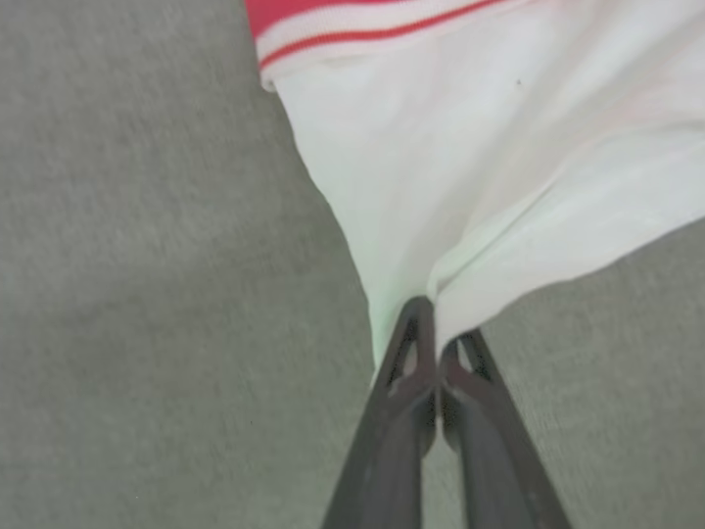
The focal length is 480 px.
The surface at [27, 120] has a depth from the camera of 20.6 centimetres.
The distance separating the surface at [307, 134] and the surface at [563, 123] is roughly 8.0 centimetres.
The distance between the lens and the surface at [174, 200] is 19.0 centimetres.
